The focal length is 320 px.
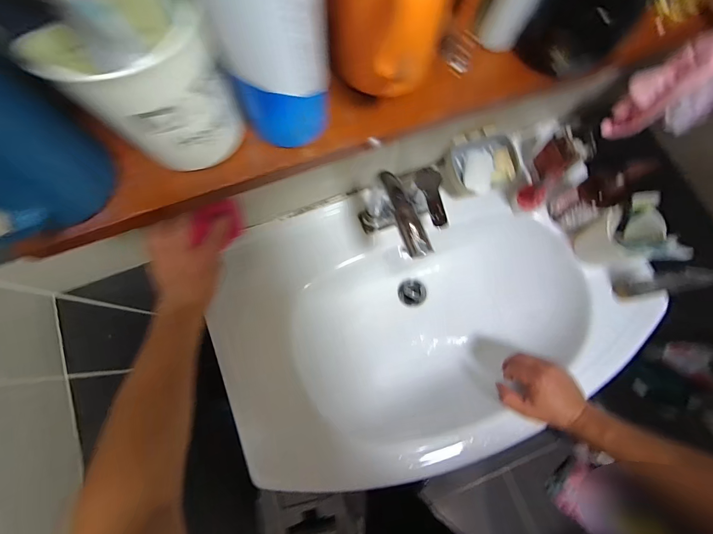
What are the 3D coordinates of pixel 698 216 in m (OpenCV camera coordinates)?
(0.667, -0.098, 0.615)

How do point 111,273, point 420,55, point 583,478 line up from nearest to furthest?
1. point 420,55
2. point 111,273
3. point 583,478

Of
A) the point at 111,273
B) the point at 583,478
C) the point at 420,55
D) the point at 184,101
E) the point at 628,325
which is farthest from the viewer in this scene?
the point at 583,478

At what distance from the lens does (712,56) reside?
407 mm

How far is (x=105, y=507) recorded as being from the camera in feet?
0.864

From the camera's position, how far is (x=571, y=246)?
0.584 meters

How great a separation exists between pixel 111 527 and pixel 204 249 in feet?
0.939

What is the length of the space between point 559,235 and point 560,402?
0.958 feet

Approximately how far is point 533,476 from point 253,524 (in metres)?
1.125

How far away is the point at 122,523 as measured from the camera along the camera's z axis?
26.7cm

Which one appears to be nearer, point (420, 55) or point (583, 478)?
point (420, 55)

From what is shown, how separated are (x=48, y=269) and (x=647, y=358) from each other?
1.316 meters

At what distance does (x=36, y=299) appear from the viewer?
0.503 meters

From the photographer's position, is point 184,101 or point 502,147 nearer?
point 184,101

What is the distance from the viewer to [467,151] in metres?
0.573

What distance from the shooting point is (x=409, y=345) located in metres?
0.684

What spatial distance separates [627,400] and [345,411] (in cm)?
79.6

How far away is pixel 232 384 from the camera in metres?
0.505

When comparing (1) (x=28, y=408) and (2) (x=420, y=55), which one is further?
(1) (x=28, y=408)

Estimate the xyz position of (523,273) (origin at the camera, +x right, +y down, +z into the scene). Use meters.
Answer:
(0.326, 0.013, 0.616)

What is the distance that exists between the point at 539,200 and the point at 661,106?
20.0cm

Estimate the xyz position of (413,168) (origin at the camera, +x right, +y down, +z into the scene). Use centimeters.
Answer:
(10.5, -18.2, 58.3)

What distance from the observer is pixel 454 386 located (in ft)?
2.074
